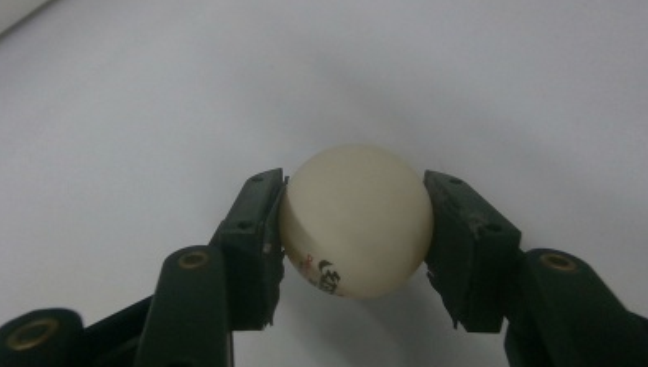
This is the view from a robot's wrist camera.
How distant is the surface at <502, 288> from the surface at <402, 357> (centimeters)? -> Roughly 6.3 cm
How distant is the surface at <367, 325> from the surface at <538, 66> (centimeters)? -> Roughly 13.5 cm
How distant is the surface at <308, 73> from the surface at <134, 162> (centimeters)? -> Roughly 8.7 cm
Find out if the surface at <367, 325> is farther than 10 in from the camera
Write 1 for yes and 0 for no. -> 0
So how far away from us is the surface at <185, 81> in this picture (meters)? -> Roughly 0.166 m
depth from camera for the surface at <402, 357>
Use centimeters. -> Roughly 12.3 cm
